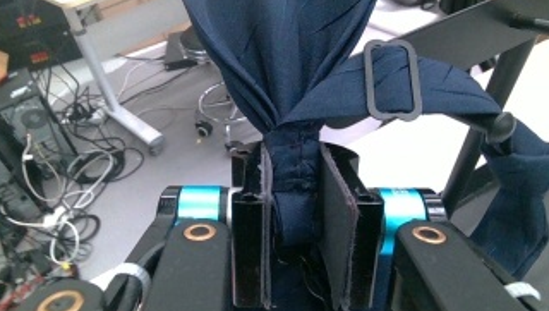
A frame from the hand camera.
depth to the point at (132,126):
153 cm
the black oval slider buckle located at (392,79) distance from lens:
8 cm
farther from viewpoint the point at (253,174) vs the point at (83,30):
the point at (83,30)
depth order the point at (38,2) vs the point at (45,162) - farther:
the point at (38,2)
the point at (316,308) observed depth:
8 cm
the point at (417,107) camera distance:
8 cm
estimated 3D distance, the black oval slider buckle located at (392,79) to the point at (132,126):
158 cm
